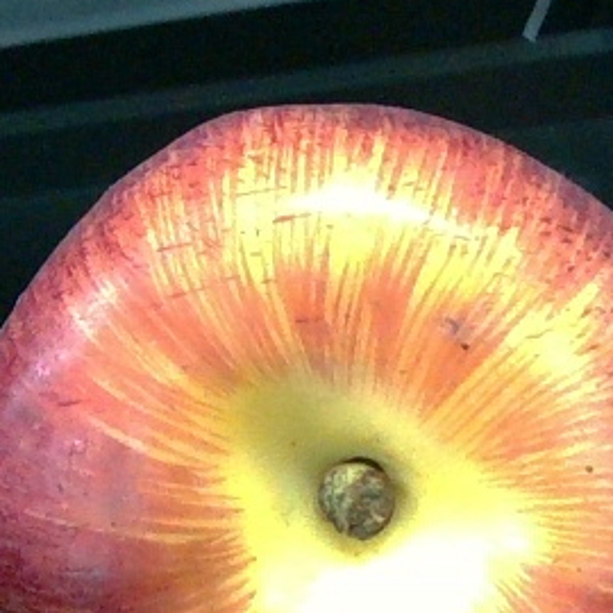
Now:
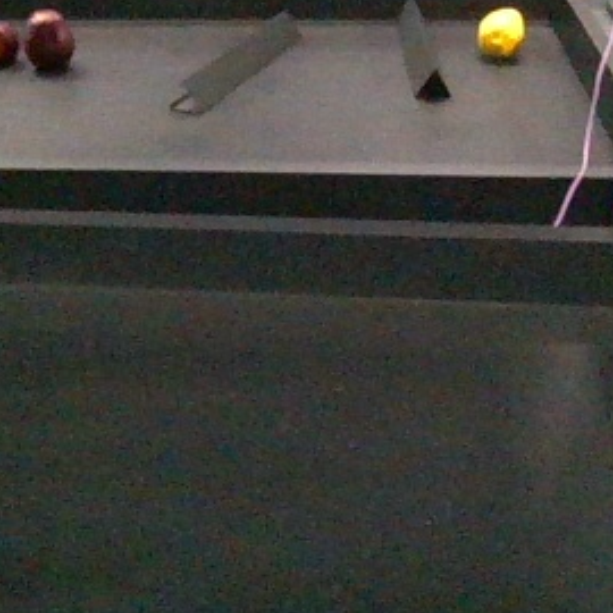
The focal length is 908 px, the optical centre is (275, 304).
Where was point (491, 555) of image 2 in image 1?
hidden
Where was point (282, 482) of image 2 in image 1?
hidden
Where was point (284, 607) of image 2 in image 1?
hidden
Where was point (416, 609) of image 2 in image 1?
hidden
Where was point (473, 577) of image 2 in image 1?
hidden
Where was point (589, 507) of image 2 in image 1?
out of view
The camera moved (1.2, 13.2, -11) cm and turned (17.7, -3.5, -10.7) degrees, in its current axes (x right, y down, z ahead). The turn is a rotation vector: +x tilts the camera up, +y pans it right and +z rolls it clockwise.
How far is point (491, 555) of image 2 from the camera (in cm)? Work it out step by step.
Same point in image 1: hidden, so can't triangulate
Estimated depth ≈ 60.7 cm
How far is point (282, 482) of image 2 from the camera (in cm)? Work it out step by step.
Same point in image 1: hidden, so can't triangulate
Estimated depth ≈ 66.5 cm
